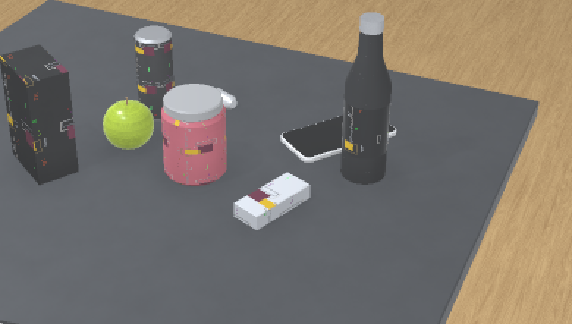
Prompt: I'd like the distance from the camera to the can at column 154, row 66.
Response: The camera is 145 cm from the can at column 154, row 66.

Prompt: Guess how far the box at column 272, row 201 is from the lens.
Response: Somewhere near 130 cm.

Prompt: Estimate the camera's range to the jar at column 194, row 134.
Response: The jar at column 194, row 134 sits about 131 cm away.

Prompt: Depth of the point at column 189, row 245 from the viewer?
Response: The point at column 189, row 245 sits about 126 cm away.

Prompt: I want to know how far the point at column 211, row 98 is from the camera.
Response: Depth: 133 cm.

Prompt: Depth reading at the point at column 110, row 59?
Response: Depth: 166 cm.

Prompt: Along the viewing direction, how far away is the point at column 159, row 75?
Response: It's about 145 cm away.

